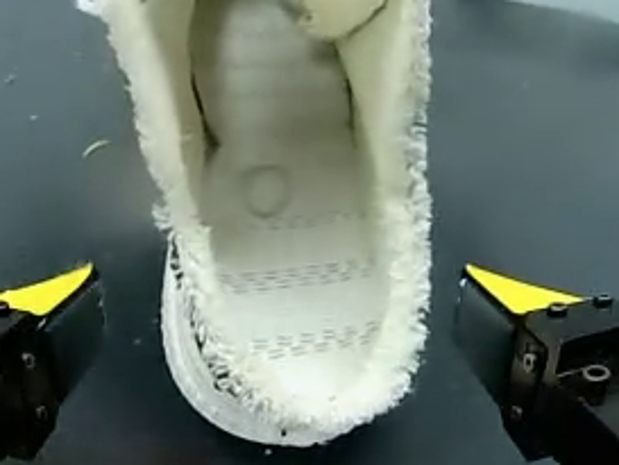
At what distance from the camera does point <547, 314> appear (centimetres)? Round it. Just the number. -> 8
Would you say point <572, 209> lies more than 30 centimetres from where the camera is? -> nope
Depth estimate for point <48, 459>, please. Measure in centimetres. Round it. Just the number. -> 12
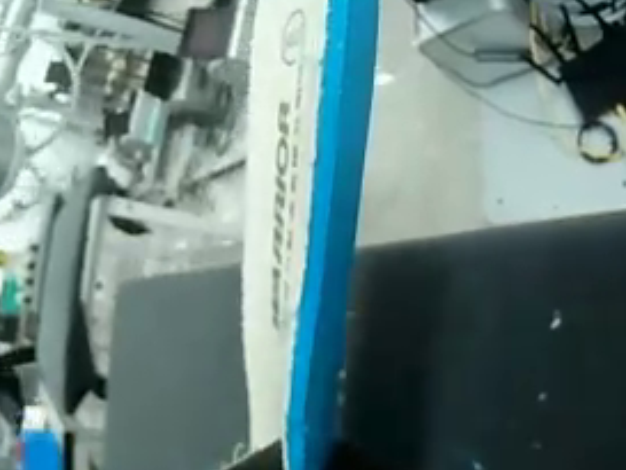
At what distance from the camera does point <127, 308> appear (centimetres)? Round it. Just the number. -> 66
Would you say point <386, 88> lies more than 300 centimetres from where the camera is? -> nope
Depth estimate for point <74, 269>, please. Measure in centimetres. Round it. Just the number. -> 126
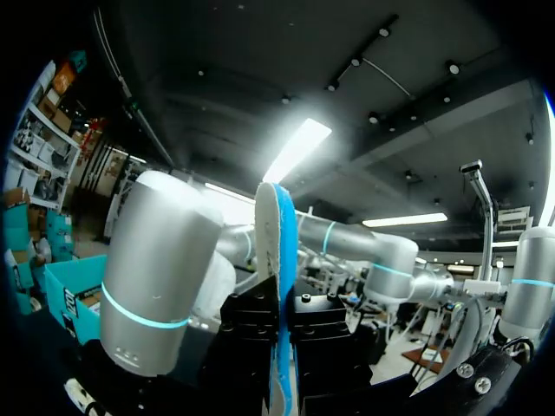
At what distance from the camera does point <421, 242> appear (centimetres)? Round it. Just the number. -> 477
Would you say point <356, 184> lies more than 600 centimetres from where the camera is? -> nope
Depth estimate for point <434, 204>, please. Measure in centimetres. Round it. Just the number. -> 295
